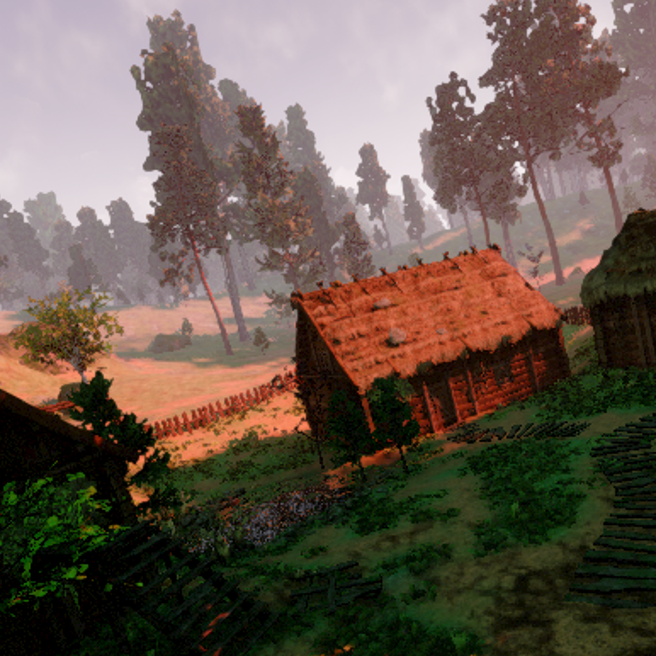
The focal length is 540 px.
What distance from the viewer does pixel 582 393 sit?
22.1 meters

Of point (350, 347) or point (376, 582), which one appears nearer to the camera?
point (376, 582)

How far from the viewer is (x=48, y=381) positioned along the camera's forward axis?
5783 cm

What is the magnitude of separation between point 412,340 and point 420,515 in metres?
12.9

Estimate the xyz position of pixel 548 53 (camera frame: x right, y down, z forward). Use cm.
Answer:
(2738, -3328, 6944)

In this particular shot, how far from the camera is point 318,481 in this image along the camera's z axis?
2323 cm

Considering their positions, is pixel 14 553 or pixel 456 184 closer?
pixel 14 553

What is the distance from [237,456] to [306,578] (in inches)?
746

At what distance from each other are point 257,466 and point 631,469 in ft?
59.3

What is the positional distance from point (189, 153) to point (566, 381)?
66.1m

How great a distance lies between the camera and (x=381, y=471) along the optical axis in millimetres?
20574

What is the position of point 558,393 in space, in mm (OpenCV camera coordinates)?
(10269, 2962, 23205)

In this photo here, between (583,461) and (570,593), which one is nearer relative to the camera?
(570,593)

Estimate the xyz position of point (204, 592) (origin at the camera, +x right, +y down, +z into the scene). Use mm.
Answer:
(-2334, 5075, 10067)

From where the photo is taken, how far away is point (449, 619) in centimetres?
877

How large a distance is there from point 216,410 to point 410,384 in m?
18.9

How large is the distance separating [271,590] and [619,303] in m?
19.6

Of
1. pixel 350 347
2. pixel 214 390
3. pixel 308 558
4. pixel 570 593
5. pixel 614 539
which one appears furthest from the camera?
pixel 214 390

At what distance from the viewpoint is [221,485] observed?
25.7 meters

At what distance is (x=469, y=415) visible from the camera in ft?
85.3

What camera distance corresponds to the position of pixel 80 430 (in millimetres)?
13111

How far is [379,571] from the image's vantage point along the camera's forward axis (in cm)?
1120

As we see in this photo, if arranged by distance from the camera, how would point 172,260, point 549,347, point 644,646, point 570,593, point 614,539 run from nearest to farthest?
point 644,646
point 570,593
point 614,539
point 549,347
point 172,260
